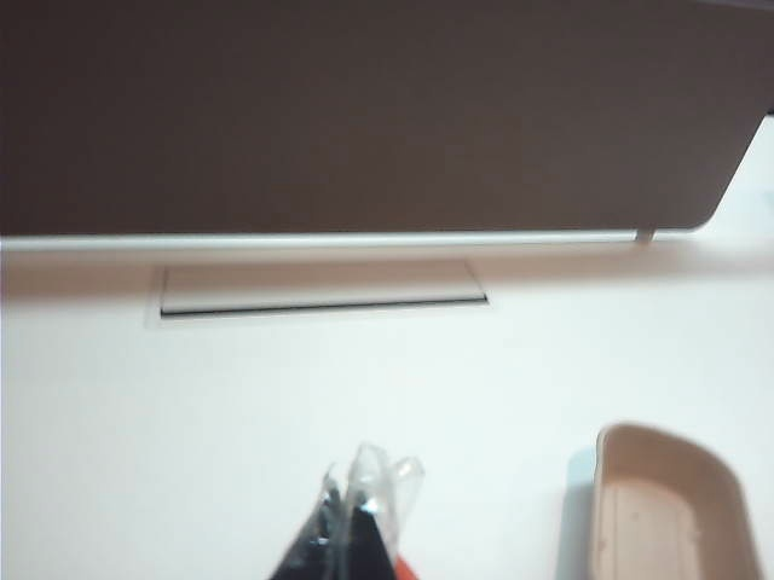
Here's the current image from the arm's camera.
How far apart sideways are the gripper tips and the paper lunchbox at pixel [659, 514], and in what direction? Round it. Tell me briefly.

Close to 22cm right.

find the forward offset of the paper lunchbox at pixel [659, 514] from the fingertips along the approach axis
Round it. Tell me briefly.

Approximately 24cm.

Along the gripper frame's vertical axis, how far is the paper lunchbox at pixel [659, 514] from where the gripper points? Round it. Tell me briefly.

30cm down in the tool frame.

